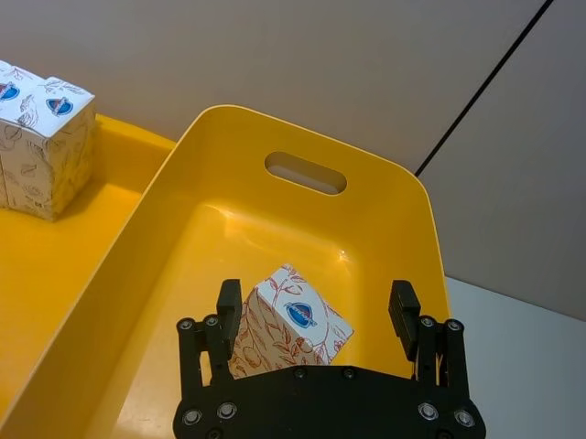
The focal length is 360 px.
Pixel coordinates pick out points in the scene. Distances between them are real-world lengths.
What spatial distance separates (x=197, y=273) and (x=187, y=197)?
70 mm

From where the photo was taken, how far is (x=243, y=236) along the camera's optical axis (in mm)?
365

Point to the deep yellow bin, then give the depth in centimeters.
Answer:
[385, 219], 35.1 centimeters

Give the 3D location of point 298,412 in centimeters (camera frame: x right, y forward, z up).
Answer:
(0.1, 10.8, -5.8)

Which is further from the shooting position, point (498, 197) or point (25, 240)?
point (498, 197)

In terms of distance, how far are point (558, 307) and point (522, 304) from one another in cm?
4.8

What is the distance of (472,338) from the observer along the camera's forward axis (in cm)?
38.3

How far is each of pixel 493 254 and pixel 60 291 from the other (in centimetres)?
41.4

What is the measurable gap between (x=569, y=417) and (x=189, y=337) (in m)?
0.42

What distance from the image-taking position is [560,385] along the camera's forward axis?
382mm

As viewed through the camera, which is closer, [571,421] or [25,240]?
[25,240]

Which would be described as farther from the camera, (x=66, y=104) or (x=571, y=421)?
(x=571, y=421)

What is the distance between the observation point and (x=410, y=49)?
0.25m

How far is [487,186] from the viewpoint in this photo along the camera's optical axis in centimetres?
32.8

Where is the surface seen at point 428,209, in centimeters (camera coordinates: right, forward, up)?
(11.2, 30.0, 0.8)

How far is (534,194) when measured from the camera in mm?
326

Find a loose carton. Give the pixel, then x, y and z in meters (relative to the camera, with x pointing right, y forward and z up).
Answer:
[288, 325], at (-0.003, 0.206, -0.061)

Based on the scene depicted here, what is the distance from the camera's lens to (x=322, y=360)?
19.9 cm

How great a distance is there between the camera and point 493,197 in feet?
1.10
